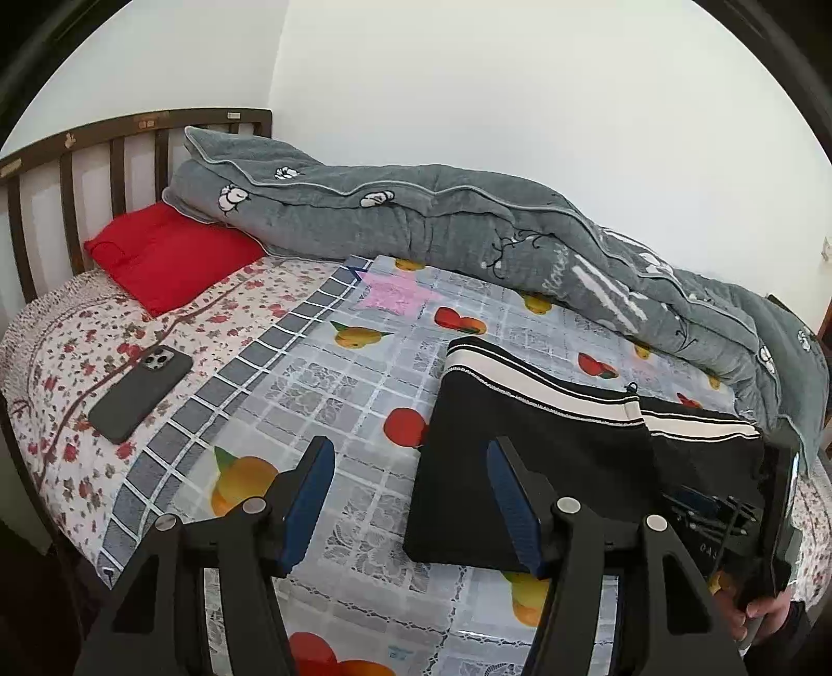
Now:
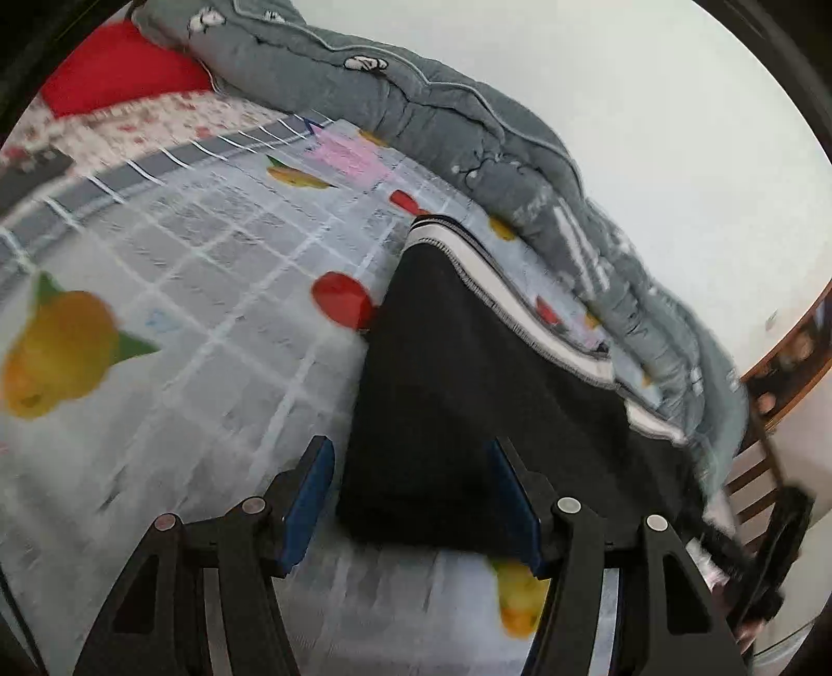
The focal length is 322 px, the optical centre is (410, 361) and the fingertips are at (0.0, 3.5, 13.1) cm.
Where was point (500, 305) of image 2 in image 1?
[522, 392]
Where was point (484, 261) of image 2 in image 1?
[504, 362]
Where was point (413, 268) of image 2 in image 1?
[447, 392]
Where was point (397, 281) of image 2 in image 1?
[438, 404]
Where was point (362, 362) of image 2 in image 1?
[416, 466]
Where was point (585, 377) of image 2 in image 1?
[612, 422]
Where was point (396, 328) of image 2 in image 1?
[436, 441]
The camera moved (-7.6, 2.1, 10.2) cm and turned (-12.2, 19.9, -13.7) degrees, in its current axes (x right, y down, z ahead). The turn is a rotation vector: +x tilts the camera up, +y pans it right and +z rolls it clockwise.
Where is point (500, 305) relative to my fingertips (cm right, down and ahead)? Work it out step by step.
Match in image 1: (522, 392)
Lens distortion: small
Without the rotation = (522, 392) rotated by (12.2, -19.9, 13.7) degrees = (405, 335)
Disparity in x = 405 − 500 = -95 px
Pixels from centre = 405 − 410 = -5 px
Depth = (focal length × move right − pixels from centre × move ahead) ÷ disparity = (322 × (-7.6) − (-5) × 10.2) ÷ (-95) = (-2447.2 − (-51)) ÷ (-95) = -2396.2 ÷ (-95) = 25.2 cm
Right of the camera ≈ 7.4 cm
Down from the camera ≈ -4.6 cm
From the fingertips = (right, down, depth) − fingertips = (7.4, -4.6, 25.2) − (0.0, 3.5, 13.1) = (7.4, -8.1, 12.1) cm
Would the fingertips close on that exact spot? no
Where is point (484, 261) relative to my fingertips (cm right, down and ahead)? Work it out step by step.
Match in image 1: (504, 362)
Lens distortion: small
Without the rotation = (504, 362) rotated by (12.2, -19.9, 13.7) degrees = (396, 302)
Disparity in x = 396 − 484 = -88 px
Pixels from centre = 396 − 410 = -14 px
Depth = (focal length × move right − pixels from centre × move ahead) ÷ disparity = (322 × (-7.6) − (-14) × 10.2) ÷ (-88) = (-2447.2 − (-142.8)) ÷ (-88) = -2304.4 ÷ (-88) = 26.2 cm
Right of the camera ≈ 6.4 cm
Down from the camera ≈ -8.6 cm
From the fingertips = (right, down, depth) − fingertips = (6.4, -8.6, 26.2) − (0.0, 3.5, 13.1) = (6.4, -12.1, 13.1) cm
Would the fingertips close on that exact spot? no
